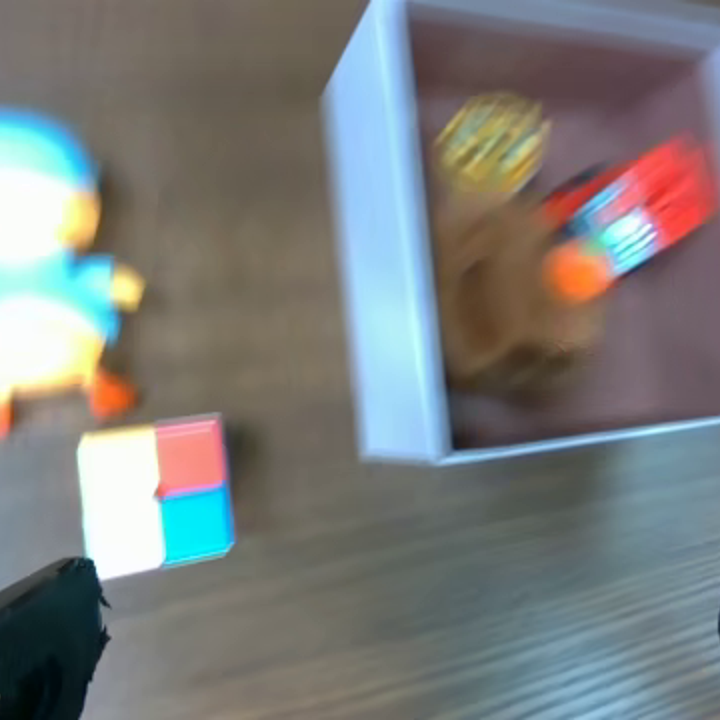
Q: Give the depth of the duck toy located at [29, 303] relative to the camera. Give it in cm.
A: 23.4
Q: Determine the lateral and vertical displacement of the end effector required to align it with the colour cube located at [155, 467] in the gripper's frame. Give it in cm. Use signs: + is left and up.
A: (9.7, -6.9)
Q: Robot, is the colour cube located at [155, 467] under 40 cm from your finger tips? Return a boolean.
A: true
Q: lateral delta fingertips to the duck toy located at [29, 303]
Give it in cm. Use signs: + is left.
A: 14.0
